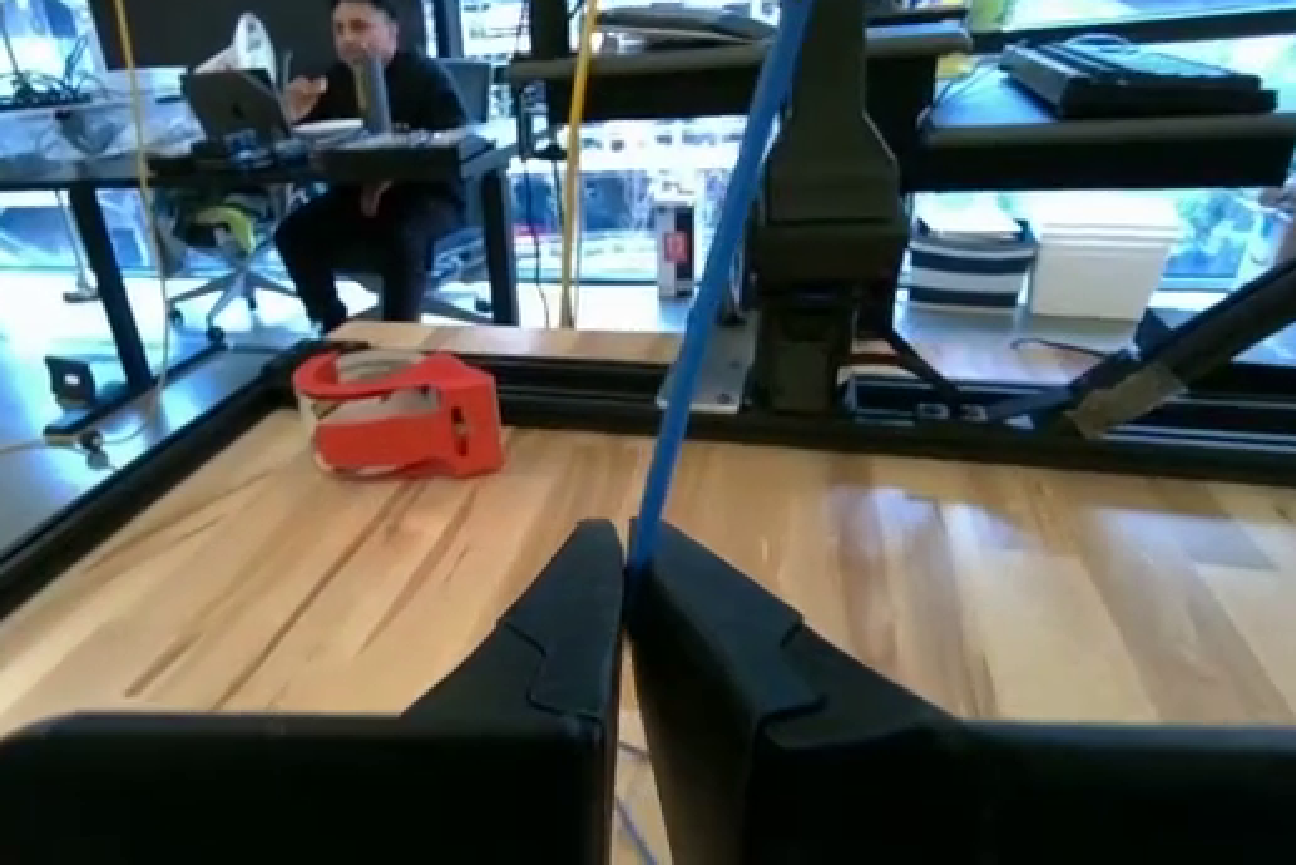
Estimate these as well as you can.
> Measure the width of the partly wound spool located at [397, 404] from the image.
11.8 centimetres
